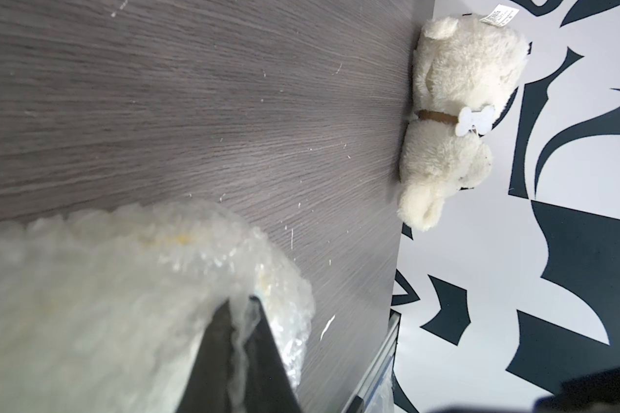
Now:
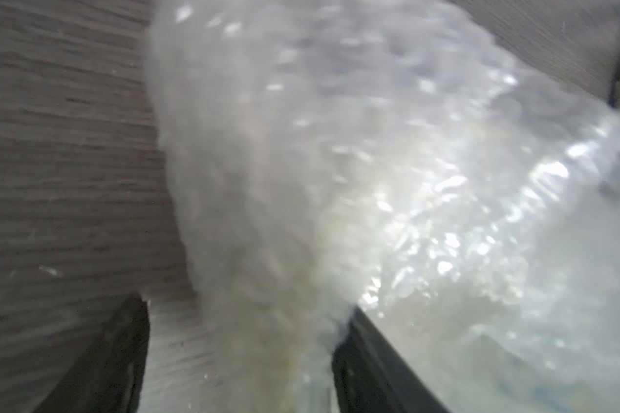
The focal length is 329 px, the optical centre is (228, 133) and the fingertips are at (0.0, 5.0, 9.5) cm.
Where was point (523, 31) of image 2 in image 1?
[318, 20]
